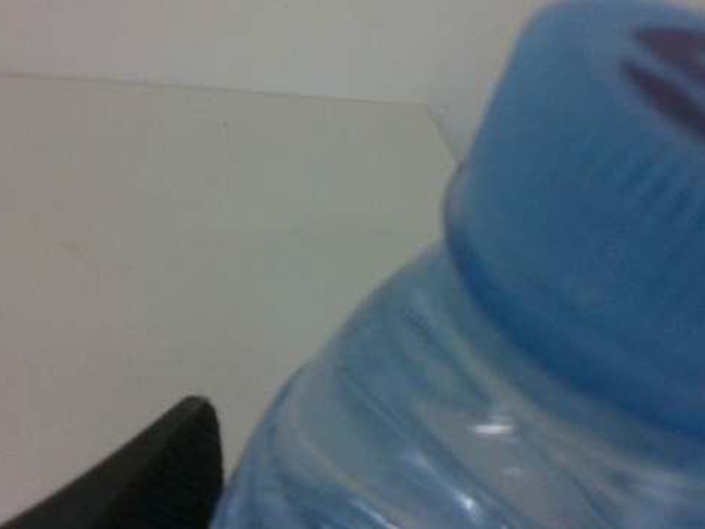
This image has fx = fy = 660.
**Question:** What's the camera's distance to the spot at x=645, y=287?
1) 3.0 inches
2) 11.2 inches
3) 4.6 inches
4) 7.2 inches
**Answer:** 2

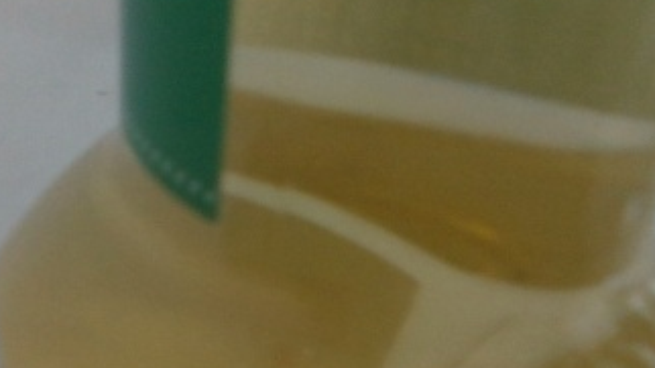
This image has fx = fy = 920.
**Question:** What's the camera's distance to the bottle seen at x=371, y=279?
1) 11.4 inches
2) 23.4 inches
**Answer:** 1

